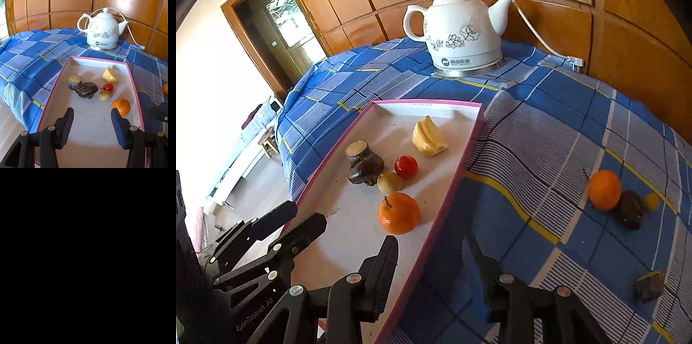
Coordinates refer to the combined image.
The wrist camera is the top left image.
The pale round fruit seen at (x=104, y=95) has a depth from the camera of 20.3 cm.
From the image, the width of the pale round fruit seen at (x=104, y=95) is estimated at 2.8 cm.
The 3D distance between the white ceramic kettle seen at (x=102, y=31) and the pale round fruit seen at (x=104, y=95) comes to 28.2 cm.
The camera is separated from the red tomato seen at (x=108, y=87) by 22.4 cm.
